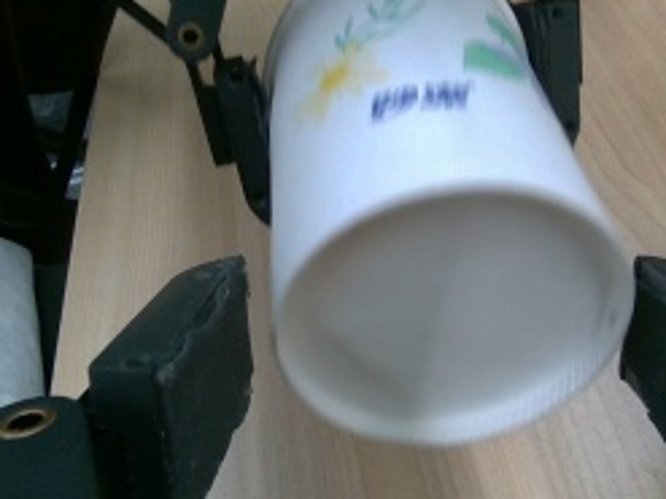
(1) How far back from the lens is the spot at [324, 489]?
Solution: 194 mm
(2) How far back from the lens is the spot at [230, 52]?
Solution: 357 mm
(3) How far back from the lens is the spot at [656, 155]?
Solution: 244 mm
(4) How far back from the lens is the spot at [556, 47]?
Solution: 140 mm
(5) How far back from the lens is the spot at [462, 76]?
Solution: 79 mm
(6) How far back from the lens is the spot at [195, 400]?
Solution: 76 mm
